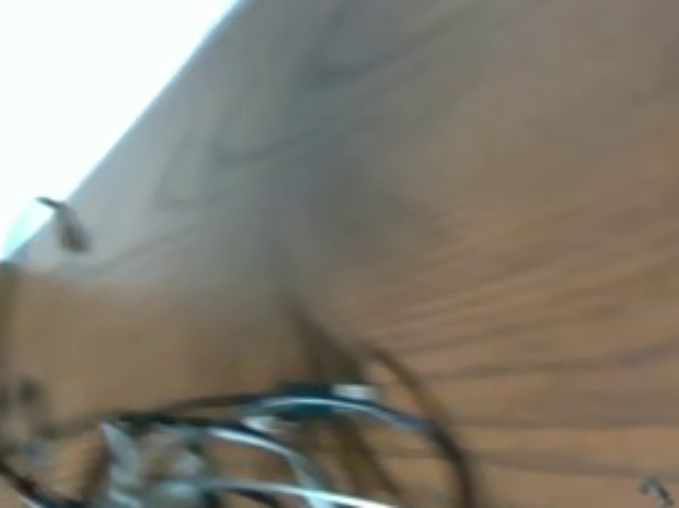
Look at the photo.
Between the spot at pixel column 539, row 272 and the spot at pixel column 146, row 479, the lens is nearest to the spot at pixel column 539, row 272.
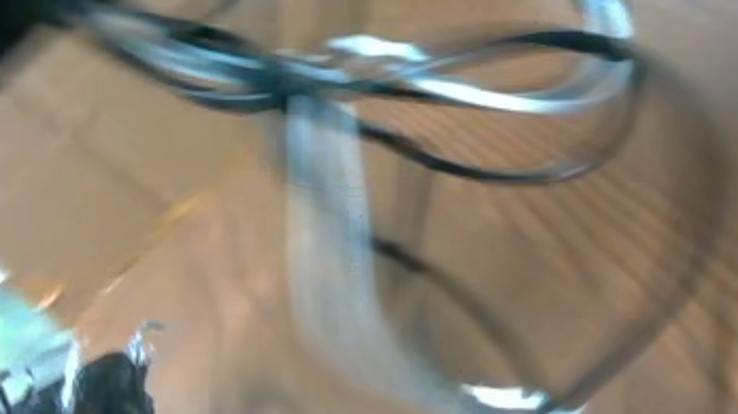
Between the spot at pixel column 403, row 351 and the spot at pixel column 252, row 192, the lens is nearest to the spot at pixel column 403, row 351.
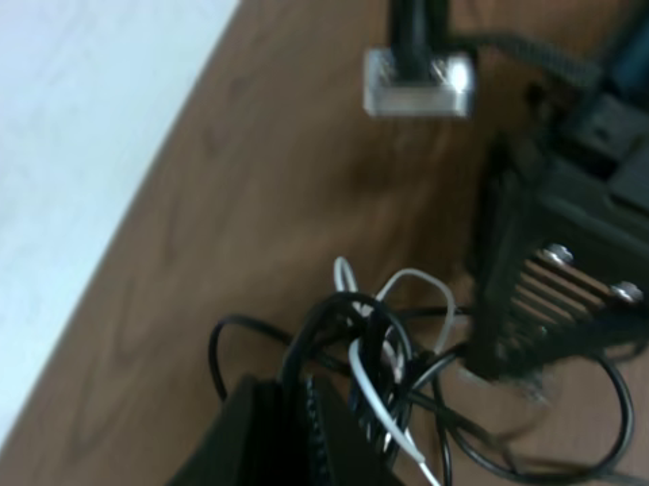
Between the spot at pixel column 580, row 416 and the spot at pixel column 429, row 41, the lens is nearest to the spot at pixel column 429, row 41.
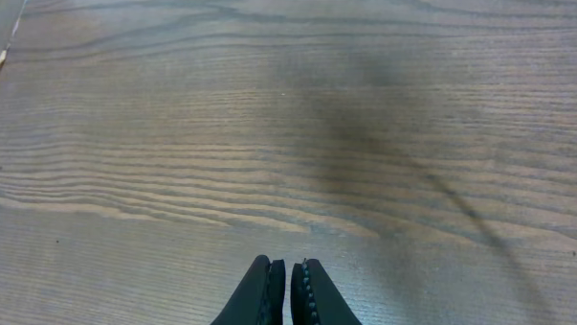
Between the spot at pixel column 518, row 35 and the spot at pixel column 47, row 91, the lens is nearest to the spot at pixel column 518, row 35.
